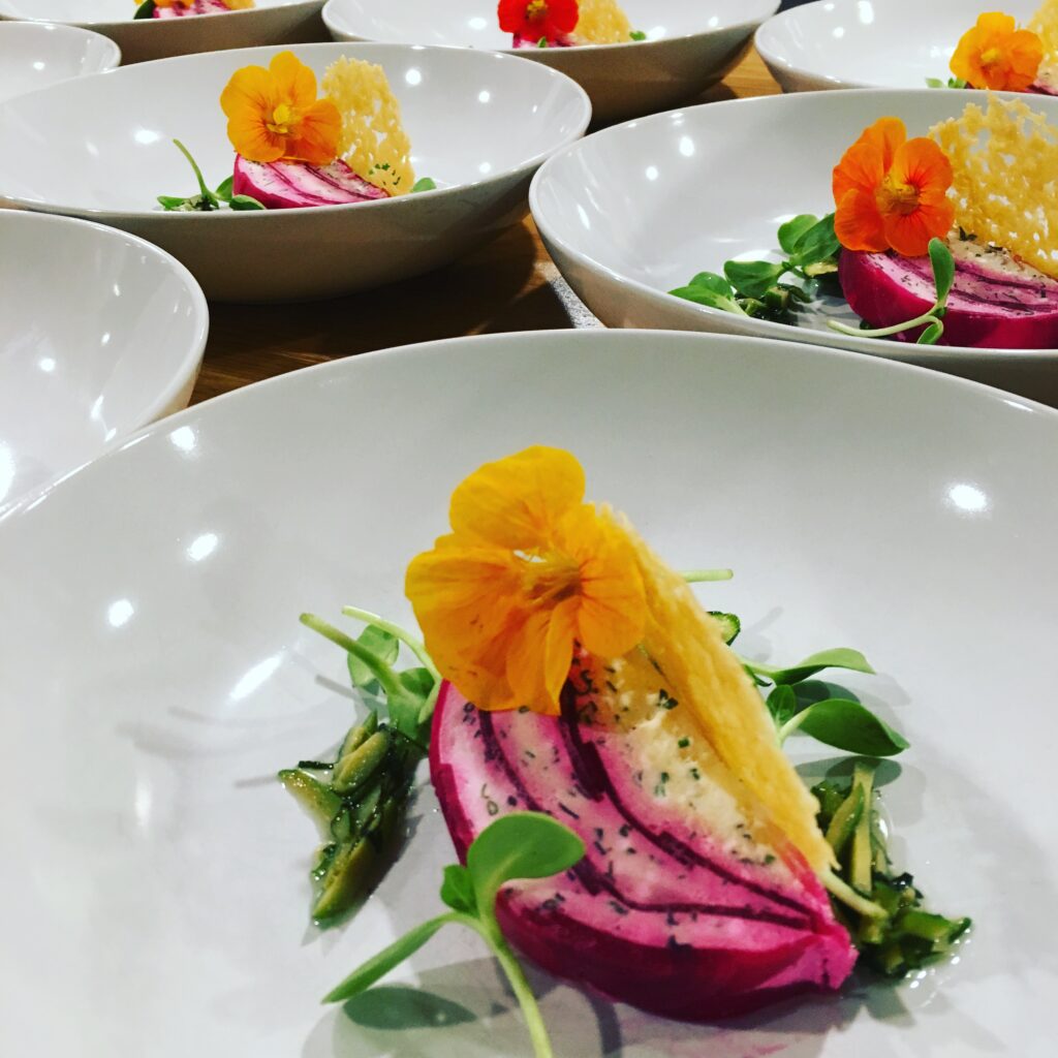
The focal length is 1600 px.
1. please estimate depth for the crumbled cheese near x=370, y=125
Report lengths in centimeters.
It's 54.8 cm away.
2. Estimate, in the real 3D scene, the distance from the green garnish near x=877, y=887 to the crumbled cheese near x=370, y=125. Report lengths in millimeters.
362 mm
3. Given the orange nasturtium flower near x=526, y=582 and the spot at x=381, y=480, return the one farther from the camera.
The spot at x=381, y=480 is more distant.
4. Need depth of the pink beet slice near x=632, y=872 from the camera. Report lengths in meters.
Around 0.267 m.
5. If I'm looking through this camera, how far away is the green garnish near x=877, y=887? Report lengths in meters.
Close to 0.266 m.
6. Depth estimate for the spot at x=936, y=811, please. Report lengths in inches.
Its depth is about 11.3 in.
